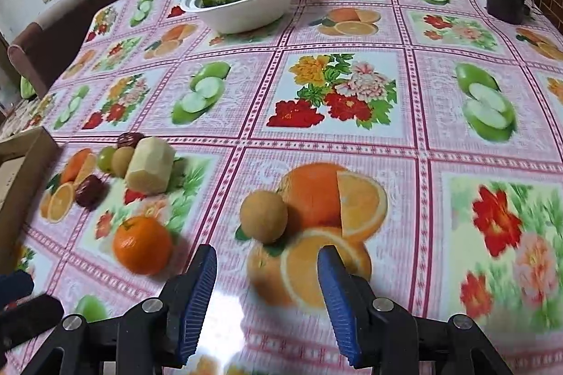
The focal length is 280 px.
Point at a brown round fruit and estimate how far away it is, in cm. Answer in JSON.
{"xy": [264, 216], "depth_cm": 14.0}
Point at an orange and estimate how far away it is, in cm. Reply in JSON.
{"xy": [141, 244], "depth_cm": 14.0}
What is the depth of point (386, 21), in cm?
25.4
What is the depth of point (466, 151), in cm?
14.7
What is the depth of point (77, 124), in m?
0.302
